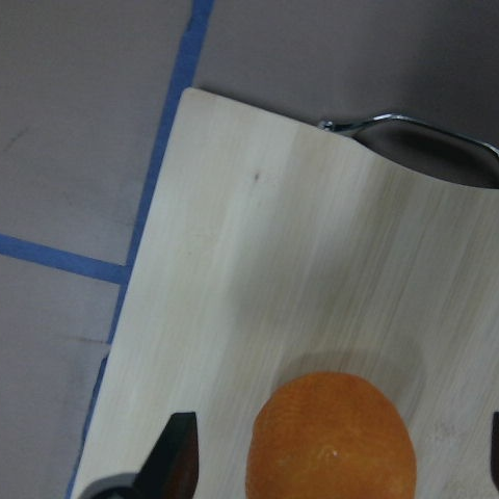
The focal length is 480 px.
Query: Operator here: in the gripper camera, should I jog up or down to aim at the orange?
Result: Down, as the camera sees it.
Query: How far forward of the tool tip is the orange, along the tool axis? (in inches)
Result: Approx. 0.9 inches.
